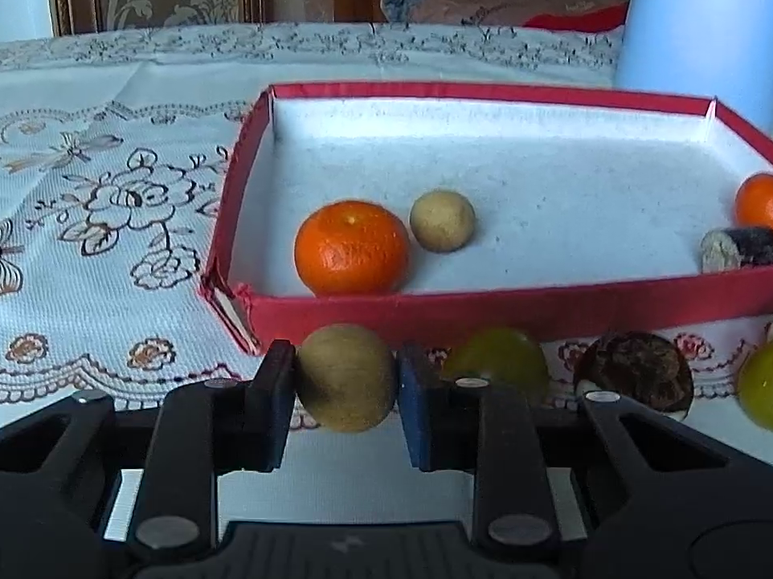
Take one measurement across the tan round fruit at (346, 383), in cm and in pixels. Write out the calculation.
True size ~ 2.7 cm
Edges: (346, 324), (346, 433)
Size in the image = 433 - 324 = 109 px
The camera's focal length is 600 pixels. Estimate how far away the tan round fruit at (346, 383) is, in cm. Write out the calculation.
Distance from the camera = focal length * true size / size in the image = 600 * 2.7 / 109 = 14.9 cm
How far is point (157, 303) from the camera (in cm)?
22.9
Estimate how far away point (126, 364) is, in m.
0.199
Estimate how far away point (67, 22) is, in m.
0.819
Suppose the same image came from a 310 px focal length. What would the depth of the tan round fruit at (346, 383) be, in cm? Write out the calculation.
Distance from the camera = focal length * true size / size in the image = 310 * 2.7 / 109 = 7.7 cm
